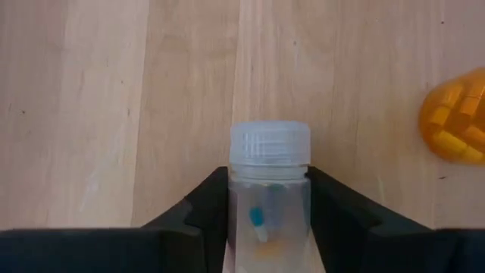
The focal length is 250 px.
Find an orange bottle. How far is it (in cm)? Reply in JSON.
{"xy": [452, 116], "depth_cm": 9.4}
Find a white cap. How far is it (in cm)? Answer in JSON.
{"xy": [270, 142], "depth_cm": 9.2}
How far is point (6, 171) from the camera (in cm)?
12.6
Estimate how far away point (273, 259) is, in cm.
9.4
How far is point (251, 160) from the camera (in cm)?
9.1
